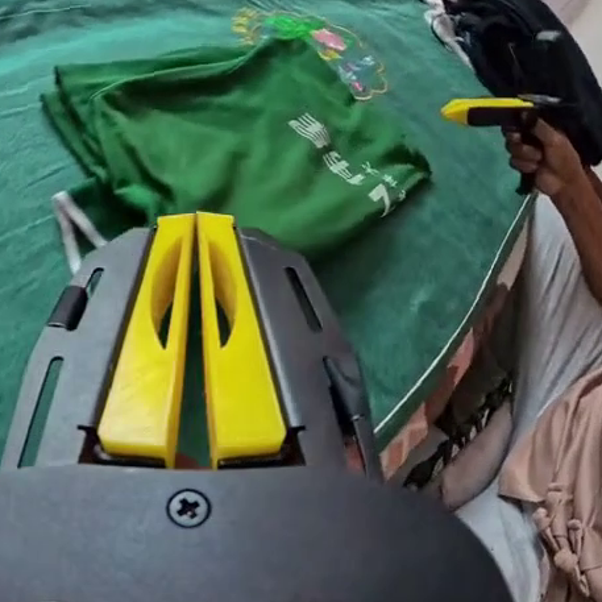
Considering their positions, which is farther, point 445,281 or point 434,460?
point 434,460

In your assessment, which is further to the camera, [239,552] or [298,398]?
[298,398]

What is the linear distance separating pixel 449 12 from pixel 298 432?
116.7 centimetres

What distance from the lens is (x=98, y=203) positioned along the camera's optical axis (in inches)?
10.18

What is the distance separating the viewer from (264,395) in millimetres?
76

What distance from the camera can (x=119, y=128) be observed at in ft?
0.890

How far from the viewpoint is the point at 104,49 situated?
332 millimetres

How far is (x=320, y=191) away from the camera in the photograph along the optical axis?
0.357 metres

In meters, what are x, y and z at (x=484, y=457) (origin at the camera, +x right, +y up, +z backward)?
(0.298, -0.253, -0.550)

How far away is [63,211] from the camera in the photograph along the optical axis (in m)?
0.243

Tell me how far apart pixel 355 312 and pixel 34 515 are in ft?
1.013

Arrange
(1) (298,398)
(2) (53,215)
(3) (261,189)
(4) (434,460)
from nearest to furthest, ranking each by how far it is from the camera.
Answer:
(1) (298,398)
(2) (53,215)
(3) (261,189)
(4) (434,460)

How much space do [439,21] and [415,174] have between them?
0.718m

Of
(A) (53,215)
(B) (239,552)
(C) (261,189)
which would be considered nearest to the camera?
(B) (239,552)

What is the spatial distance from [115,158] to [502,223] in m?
0.535

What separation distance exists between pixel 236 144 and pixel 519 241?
0.491 meters

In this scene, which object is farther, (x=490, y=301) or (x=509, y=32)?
(x=509, y=32)

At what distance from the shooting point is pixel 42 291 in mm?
222

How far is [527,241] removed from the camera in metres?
0.614

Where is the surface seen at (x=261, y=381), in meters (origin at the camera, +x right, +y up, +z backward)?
(-0.008, -0.017, -0.079)

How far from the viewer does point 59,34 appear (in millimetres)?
312

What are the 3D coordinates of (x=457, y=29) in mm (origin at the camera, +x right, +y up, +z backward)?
(475, 682, -802)

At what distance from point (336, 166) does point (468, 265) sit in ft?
0.673
